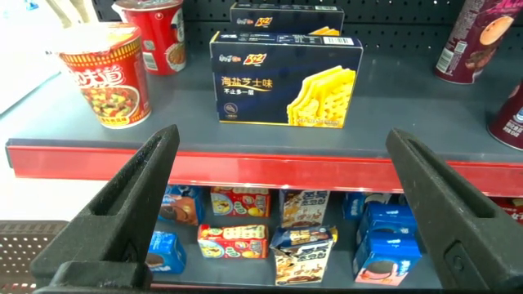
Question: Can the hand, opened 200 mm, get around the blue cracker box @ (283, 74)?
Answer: yes

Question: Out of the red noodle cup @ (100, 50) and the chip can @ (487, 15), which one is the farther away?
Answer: the chip can

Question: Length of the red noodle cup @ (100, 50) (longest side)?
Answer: approximately 117 mm

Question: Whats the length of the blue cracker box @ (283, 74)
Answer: approximately 146 mm

